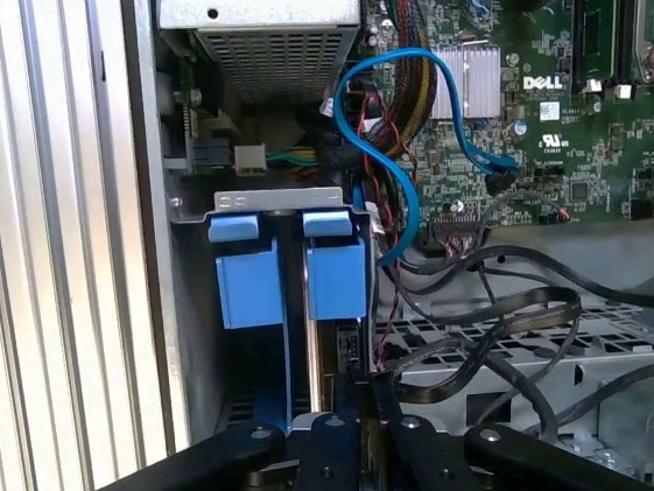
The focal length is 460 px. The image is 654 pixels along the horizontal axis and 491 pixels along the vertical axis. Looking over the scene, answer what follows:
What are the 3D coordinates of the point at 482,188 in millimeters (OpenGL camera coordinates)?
(101, 37, -303)

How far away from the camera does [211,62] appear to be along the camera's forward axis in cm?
17.6

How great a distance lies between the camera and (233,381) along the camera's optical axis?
0.269 meters

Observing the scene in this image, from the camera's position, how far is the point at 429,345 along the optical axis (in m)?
0.255

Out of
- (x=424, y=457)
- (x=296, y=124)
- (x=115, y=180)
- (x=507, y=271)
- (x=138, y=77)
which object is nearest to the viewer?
(x=424, y=457)

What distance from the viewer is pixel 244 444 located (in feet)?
0.320

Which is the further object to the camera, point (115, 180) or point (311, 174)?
point (115, 180)

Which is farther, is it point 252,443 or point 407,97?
point 407,97

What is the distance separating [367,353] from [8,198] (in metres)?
0.258

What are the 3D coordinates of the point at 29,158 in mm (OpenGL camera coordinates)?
(-189, 56, -290)

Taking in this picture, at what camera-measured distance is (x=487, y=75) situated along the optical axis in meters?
0.285

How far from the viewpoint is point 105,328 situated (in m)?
0.308

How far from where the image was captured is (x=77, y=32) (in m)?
0.287

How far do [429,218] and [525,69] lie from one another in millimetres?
112

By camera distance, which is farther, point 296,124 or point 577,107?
point 577,107

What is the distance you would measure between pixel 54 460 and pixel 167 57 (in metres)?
0.298

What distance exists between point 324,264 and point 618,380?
164 mm

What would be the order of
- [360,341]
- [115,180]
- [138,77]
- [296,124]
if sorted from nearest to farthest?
[138,77], [360,341], [296,124], [115,180]

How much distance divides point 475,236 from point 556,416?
118 mm

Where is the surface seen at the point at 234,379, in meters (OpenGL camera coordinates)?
(-0.054, -0.079, -0.271)

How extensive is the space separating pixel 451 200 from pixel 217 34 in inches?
7.81

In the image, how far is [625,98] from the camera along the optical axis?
0.991 feet

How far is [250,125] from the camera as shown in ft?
0.907
